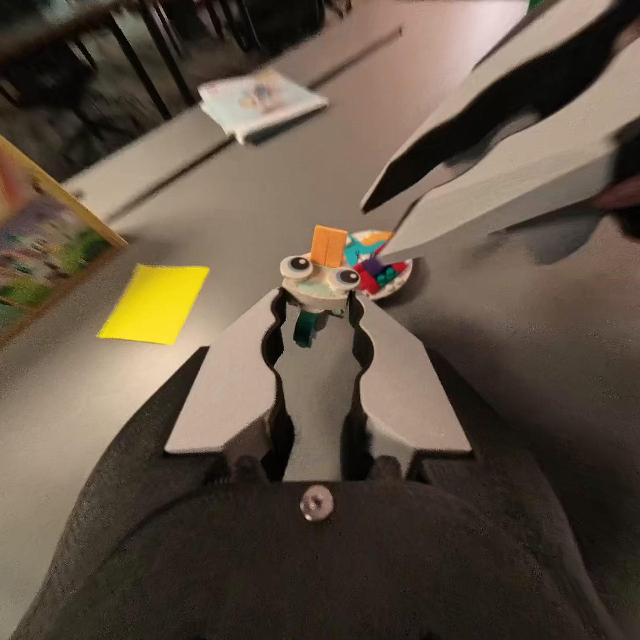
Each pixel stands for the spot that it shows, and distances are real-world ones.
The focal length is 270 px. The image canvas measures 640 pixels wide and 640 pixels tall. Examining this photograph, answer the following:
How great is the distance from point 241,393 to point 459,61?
47.9 cm

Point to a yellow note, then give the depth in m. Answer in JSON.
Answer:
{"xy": [154, 303], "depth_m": 0.236}

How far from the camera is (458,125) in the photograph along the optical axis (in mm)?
106

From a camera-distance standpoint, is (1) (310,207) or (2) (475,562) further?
(1) (310,207)

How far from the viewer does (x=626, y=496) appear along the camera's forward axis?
11.6cm

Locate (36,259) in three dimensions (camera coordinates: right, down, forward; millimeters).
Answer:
(-251, -53, 238)

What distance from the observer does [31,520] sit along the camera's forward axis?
163 millimetres

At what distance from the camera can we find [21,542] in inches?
6.22

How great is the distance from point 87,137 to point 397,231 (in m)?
2.978

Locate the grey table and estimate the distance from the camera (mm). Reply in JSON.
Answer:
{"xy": [242, 214], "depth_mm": 275}

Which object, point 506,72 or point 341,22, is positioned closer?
point 506,72

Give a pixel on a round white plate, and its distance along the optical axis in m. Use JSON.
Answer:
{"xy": [394, 282], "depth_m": 0.184}

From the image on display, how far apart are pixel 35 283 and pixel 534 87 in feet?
1.220

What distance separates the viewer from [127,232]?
30.1cm

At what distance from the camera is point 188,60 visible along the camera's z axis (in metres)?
3.075

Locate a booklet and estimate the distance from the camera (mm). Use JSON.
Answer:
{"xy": [263, 104], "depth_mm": 362}

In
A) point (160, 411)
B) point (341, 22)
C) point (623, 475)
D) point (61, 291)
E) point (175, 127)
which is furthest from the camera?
point (341, 22)

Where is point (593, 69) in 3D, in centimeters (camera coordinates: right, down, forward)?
(9.4, -8.6, 9.2)

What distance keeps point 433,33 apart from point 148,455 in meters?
0.600

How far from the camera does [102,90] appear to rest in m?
3.147

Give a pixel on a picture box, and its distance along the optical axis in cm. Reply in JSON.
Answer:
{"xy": [38, 249], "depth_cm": 23.5}

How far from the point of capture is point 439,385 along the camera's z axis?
80mm
